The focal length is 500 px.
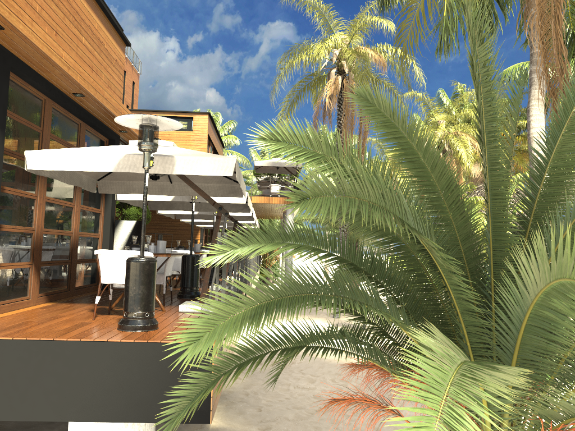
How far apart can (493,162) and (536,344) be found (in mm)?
1274

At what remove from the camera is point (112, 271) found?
5.61m

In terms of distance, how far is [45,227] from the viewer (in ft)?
22.9

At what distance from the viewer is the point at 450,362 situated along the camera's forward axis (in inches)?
105

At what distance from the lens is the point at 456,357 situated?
2.81 meters

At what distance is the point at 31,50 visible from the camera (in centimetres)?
555

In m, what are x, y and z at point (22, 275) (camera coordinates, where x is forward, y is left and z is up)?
(6.34, 3.38, -0.89)

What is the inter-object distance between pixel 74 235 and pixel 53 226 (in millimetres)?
761

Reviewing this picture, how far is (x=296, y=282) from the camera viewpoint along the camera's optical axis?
3.48m

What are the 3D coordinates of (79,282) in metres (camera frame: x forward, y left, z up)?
(8.29, 3.47, -1.28)

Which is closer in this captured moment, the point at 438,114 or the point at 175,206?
the point at 175,206

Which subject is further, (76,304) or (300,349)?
(76,304)

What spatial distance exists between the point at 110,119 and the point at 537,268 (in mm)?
7380

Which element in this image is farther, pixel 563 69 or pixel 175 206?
pixel 175 206

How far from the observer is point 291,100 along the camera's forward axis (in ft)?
73.3

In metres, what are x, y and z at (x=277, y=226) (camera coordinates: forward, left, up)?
(4.68, 0.10, -0.19)

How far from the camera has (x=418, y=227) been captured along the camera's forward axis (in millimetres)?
3476

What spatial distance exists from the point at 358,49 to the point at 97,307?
590 inches

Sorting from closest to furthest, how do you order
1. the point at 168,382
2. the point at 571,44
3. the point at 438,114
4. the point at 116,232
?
the point at 168,382
the point at 116,232
the point at 571,44
the point at 438,114

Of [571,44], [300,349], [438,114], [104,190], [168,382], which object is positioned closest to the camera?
[300,349]

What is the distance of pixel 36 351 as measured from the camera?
4393 millimetres

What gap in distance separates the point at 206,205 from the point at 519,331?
8756 millimetres

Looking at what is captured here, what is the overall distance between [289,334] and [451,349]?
151 cm
